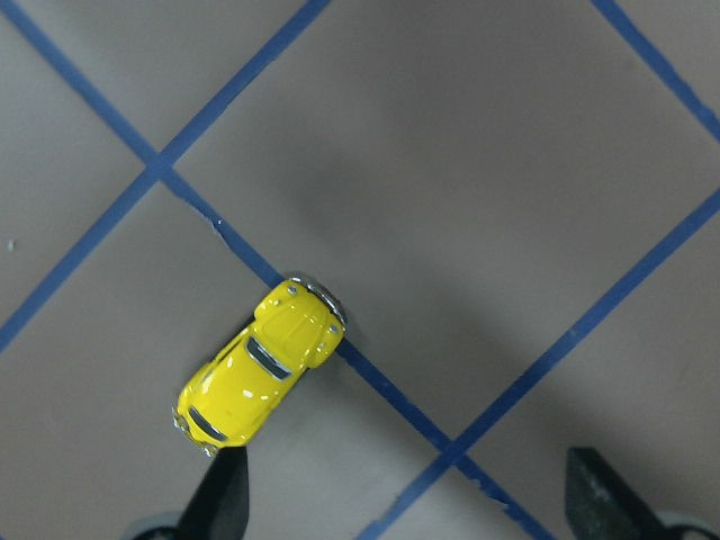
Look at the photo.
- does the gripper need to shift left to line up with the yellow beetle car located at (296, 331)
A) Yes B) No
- A
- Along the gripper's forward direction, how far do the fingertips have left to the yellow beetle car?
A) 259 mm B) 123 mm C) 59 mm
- B
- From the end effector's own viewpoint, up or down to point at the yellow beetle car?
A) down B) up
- B
